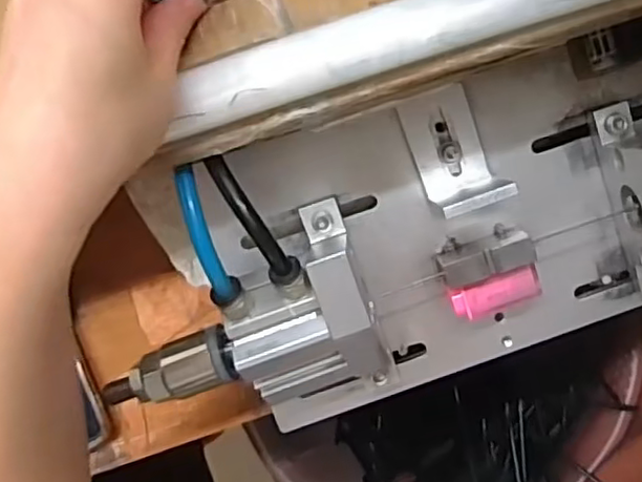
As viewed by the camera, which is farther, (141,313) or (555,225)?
(141,313)

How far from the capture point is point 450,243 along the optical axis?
36.4 centimetres

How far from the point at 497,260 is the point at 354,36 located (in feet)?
0.459

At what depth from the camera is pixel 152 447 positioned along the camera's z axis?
42.0 cm

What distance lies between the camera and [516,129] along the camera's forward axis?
353mm

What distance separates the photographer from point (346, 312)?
305 millimetres

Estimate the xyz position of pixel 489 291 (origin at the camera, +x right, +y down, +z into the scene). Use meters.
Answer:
(0.092, 0.027, 0.345)

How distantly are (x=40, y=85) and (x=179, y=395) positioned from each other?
7.07 inches

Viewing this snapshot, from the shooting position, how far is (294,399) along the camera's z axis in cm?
38.5

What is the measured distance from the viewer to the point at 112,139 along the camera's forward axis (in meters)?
0.230

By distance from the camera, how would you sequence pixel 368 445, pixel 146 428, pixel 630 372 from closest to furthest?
pixel 146 428 → pixel 630 372 → pixel 368 445

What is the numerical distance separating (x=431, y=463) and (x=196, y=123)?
39.8 centimetres

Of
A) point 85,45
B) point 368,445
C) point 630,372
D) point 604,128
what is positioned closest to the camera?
point 85,45

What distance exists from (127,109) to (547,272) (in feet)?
0.806

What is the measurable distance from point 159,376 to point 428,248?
0.153 metres

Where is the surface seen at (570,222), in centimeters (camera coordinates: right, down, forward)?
(14.5, -1.1, 36.1)

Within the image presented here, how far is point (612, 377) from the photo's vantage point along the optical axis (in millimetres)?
550

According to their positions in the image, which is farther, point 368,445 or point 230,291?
point 368,445

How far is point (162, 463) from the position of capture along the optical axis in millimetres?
663

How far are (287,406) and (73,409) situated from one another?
0.128 metres

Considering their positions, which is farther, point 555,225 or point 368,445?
point 368,445

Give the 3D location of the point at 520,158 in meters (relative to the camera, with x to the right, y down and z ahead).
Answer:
(0.113, -0.047, 0.355)

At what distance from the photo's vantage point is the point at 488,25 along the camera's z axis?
25.8 cm
